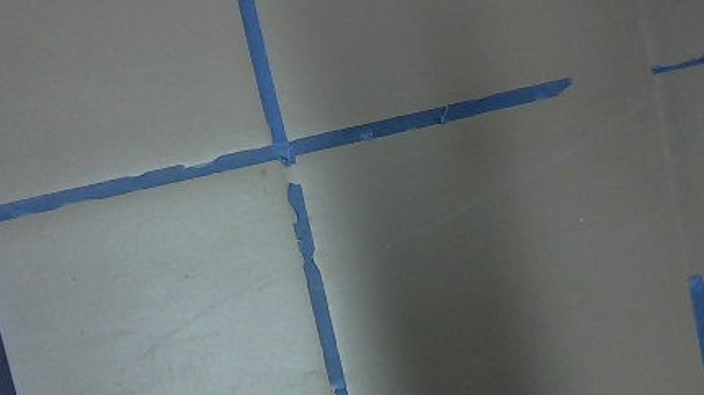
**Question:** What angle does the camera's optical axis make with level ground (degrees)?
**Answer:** 85 degrees

